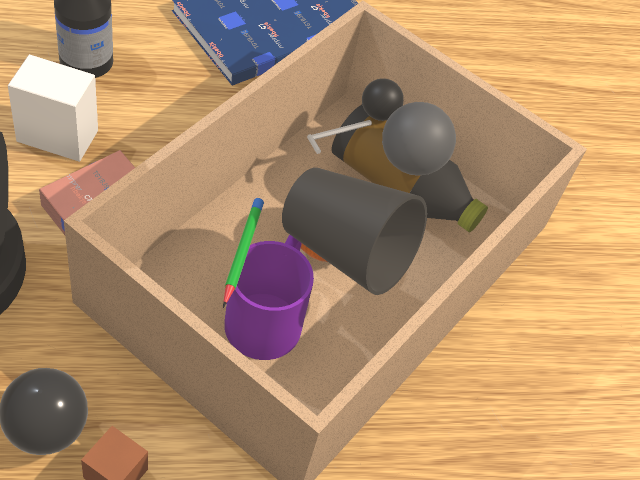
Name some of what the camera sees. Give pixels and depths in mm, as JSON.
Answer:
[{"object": "box", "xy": [54, 107], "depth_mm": 919}, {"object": "bottle", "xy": [380, 170], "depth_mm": 961}]

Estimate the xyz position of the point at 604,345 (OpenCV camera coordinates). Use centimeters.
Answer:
(26.2, 9.7, 93.3)

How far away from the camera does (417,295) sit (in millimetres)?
933

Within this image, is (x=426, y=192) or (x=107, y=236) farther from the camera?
(x=426, y=192)

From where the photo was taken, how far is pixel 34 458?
0.80 m

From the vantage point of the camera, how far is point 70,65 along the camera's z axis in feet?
3.36

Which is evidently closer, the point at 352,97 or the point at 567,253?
the point at 567,253

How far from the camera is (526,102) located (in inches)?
43.49

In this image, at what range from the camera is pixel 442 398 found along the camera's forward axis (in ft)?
2.88

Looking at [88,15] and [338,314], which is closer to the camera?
[338,314]

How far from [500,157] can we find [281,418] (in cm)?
37.4

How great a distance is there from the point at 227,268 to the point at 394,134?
0.634 ft

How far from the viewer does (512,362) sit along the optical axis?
90.9cm

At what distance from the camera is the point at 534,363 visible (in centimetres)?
91.1

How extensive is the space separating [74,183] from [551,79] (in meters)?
0.54

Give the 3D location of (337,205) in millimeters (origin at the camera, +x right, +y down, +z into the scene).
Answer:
(14, -27, 802)

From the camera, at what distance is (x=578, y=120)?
3.608ft

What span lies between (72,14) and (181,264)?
26.8 cm
